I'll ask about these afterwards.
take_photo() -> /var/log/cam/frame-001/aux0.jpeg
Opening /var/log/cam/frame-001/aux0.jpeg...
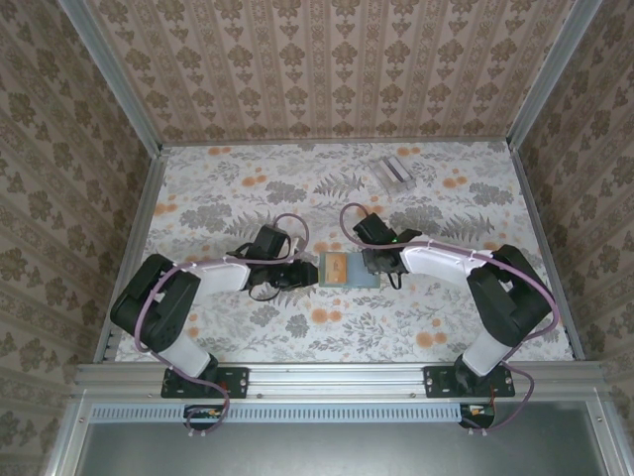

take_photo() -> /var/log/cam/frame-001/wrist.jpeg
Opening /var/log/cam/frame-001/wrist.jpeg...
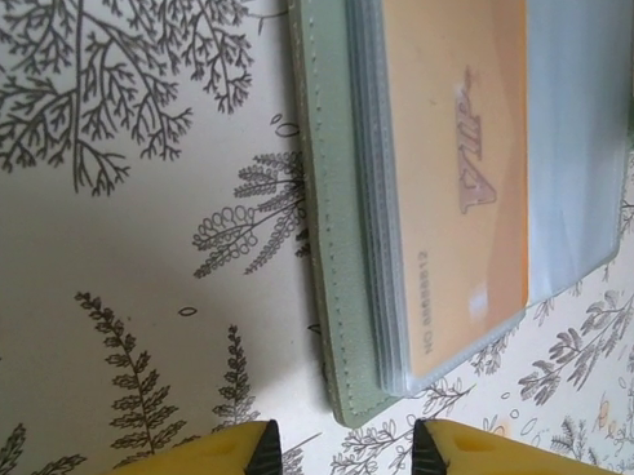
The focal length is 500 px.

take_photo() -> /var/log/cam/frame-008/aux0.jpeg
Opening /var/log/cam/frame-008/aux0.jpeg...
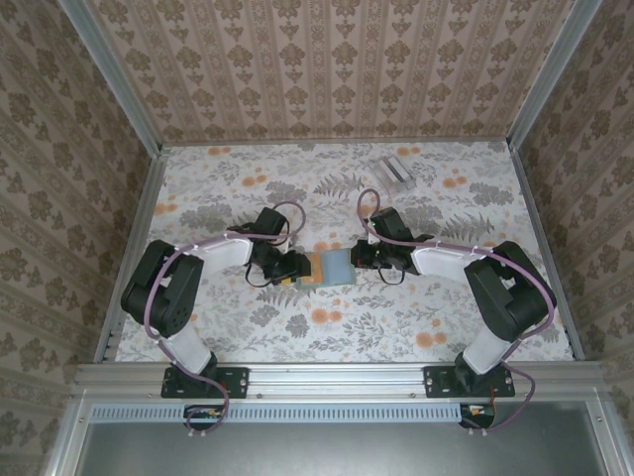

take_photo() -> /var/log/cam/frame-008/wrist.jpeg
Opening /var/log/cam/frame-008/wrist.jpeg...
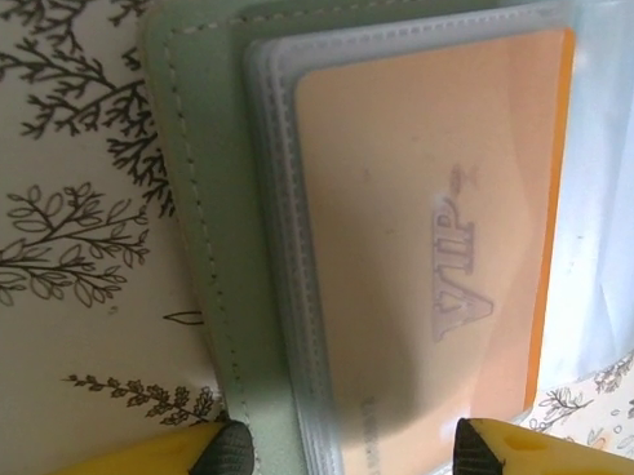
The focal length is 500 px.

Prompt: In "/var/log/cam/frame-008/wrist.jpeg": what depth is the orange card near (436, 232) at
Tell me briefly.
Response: The camera is 0.083 metres from the orange card near (436, 232).

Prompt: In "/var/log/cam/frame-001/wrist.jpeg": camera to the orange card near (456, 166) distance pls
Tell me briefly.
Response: The orange card near (456, 166) sits about 0.114 metres away.

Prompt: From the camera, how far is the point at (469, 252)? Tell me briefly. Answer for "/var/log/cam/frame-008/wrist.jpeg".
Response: It's roughly 0.089 metres from the lens.

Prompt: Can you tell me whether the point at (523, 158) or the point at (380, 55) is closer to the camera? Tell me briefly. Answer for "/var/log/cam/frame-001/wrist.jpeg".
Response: The closer one is the point at (380, 55).

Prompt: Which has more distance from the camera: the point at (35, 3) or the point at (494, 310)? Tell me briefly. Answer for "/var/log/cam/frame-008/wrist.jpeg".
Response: The point at (494, 310) is farther.

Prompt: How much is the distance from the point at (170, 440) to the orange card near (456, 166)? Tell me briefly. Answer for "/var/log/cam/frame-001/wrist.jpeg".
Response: roughly 0.082 metres

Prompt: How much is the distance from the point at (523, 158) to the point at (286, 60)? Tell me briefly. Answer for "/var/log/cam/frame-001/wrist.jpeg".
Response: They're about 0.072 metres apart.

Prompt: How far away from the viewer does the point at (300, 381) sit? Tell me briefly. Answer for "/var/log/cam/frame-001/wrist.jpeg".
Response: Somewhere near 0.109 metres.

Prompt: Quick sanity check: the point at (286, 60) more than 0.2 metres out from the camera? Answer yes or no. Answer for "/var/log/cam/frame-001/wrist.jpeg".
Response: no

